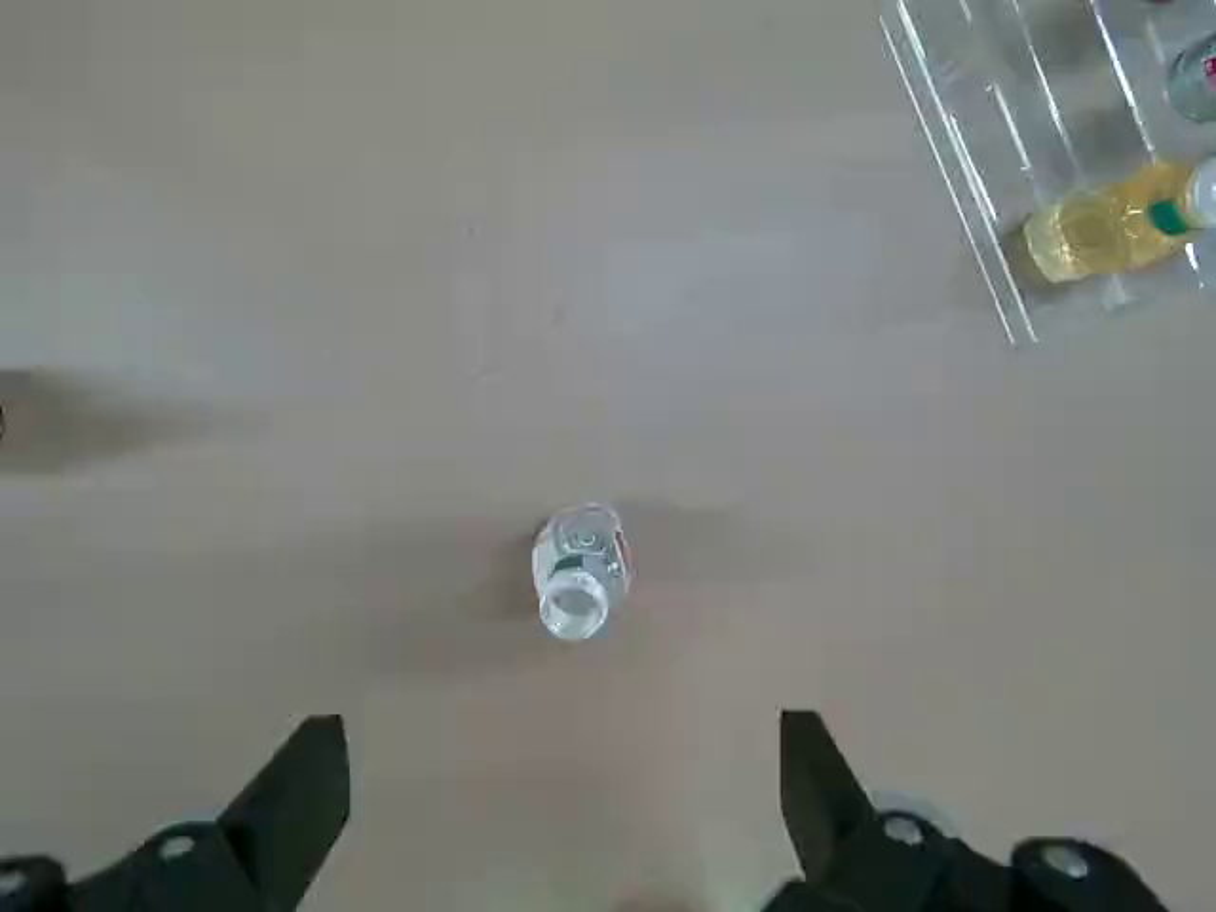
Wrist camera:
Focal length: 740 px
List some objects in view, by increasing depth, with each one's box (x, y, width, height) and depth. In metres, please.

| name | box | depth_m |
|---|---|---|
| yellow liquid bottle | [1022, 158, 194, 125] | 0.459 |
| clear plastic bottle | [532, 504, 103, 136] | 0.475 |
| clear plastic tray | [882, 0, 334, 344] | 0.583 |

